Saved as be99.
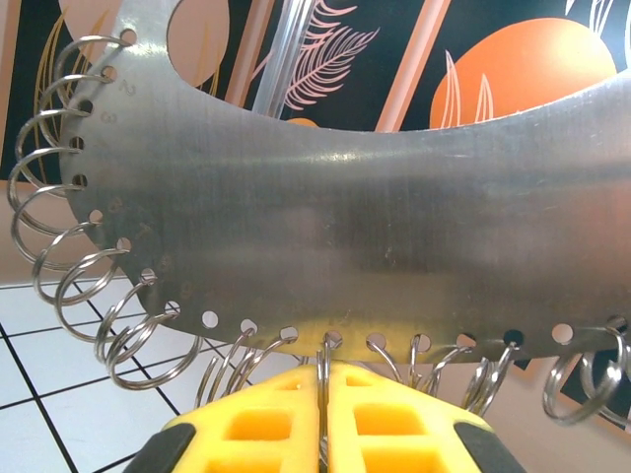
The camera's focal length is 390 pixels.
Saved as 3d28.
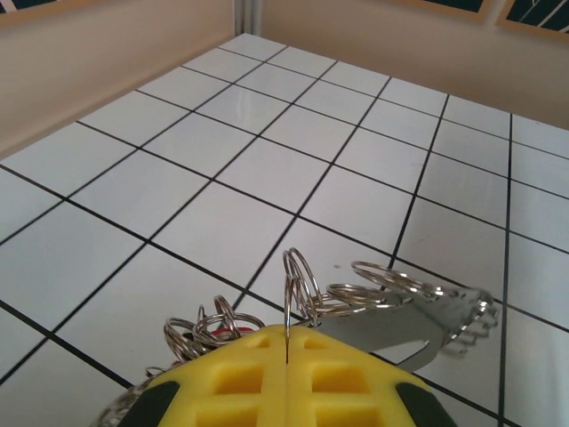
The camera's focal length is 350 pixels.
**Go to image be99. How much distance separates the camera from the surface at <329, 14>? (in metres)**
0.696 metres.

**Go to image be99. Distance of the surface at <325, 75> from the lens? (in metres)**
0.703 metres.

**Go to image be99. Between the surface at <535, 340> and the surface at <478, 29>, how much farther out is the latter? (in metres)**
0.457 metres.

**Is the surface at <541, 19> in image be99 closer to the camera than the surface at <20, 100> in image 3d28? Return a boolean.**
False

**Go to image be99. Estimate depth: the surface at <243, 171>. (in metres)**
0.088 metres.

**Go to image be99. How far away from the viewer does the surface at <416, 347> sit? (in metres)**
0.092 metres.

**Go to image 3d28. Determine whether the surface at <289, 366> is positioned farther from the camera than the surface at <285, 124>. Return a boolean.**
False

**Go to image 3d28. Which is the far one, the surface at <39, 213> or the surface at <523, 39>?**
The surface at <523, 39>.

